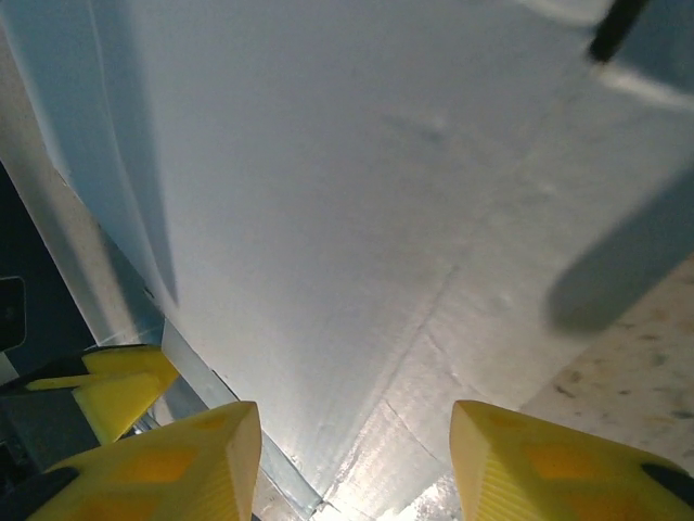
Distance from the fingertips to the paper box near <358, 195>: 2.2 inches.
